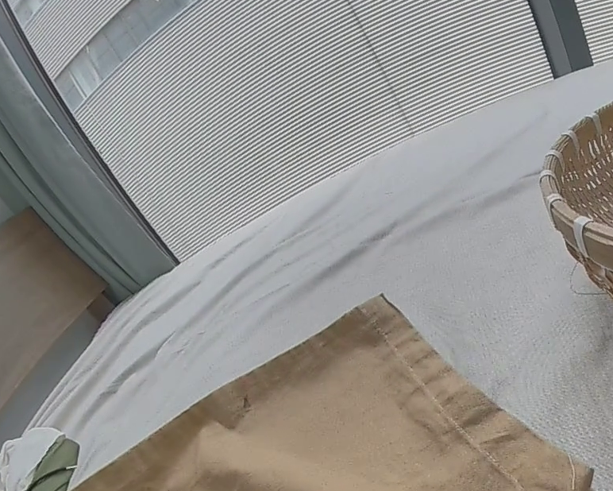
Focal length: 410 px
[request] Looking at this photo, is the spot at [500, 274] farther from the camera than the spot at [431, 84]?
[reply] no
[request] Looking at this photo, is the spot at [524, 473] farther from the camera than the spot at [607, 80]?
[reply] no
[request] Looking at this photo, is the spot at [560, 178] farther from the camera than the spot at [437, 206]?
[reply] no
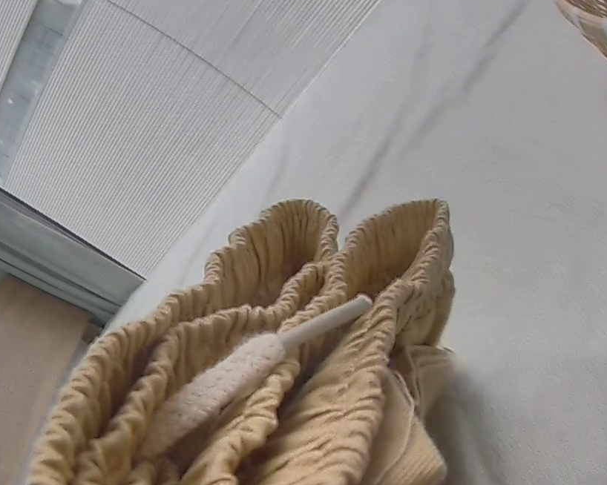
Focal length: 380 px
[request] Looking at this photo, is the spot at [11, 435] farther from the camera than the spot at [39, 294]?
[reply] no
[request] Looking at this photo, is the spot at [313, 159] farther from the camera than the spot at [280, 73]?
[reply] no
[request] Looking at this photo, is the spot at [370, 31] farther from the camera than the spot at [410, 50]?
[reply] yes
